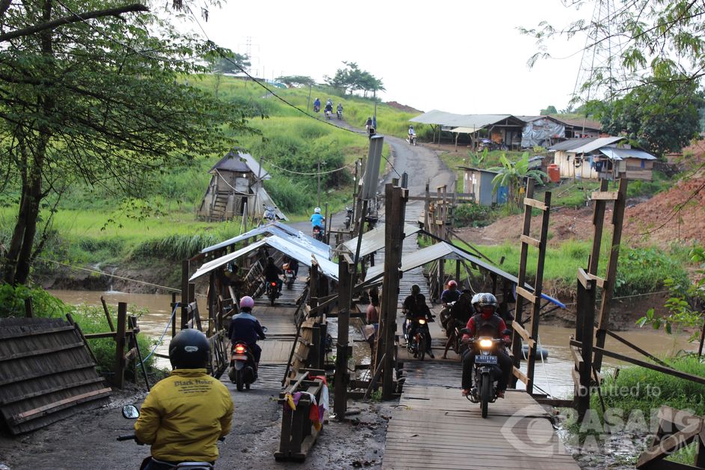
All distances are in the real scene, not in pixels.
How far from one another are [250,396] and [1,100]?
5098mm

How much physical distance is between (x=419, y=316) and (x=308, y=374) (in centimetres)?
482

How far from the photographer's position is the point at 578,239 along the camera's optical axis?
1159 inches

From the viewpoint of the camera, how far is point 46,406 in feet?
26.3

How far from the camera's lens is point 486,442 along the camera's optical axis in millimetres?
6598

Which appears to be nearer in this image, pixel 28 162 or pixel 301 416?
pixel 301 416

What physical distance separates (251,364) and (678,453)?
6.33 metres

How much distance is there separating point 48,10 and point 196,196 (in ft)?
95.7

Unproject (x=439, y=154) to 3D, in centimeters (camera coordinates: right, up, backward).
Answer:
(630, 581, -5169)

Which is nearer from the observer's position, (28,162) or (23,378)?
(23,378)

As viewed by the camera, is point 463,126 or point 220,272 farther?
point 463,126

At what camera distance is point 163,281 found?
2805 centimetres

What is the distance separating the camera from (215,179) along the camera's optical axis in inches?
1390

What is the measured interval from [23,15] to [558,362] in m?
14.3

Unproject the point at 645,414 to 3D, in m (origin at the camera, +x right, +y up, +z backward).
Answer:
(3.77, -2.31, -9.21)

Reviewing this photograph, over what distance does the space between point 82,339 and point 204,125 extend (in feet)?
10.8

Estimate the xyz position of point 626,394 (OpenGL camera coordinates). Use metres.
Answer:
(3.86, -2.24, -10.06)

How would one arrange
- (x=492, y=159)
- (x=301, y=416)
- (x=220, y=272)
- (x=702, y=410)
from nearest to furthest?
(x=301, y=416), (x=702, y=410), (x=220, y=272), (x=492, y=159)

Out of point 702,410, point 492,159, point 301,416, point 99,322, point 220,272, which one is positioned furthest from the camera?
point 492,159

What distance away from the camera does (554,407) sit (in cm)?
917

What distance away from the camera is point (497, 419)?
7.48 m

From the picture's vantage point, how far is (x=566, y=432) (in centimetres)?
823

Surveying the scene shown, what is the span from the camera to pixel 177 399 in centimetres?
396
